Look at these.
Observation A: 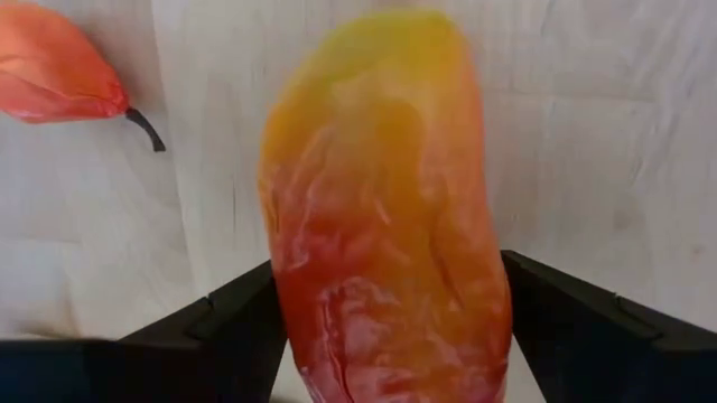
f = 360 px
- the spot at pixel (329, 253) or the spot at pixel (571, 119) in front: spot at pixel (329, 253)
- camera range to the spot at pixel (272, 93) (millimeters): 112
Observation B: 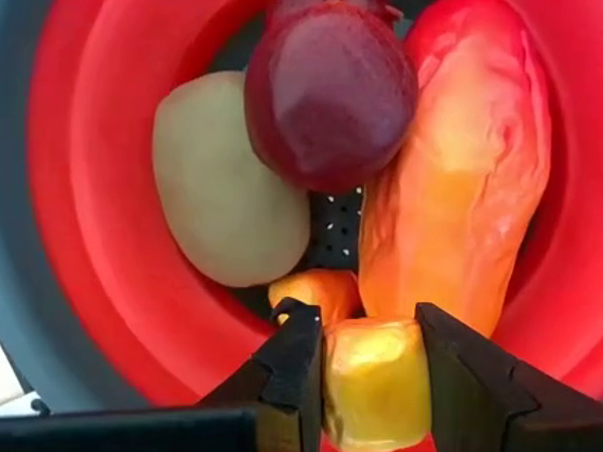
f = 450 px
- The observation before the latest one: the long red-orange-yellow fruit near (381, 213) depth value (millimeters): 73
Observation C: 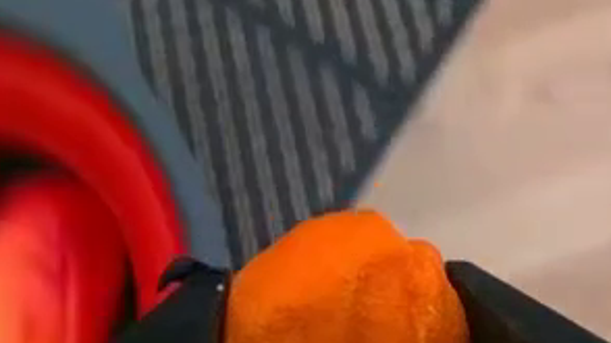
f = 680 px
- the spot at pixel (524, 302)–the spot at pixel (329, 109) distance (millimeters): 198
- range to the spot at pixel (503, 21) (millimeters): 452
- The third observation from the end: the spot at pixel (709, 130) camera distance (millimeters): 95
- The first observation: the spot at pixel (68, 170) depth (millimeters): 137
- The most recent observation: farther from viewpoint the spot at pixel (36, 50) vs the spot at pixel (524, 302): spot at pixel (36, 50)
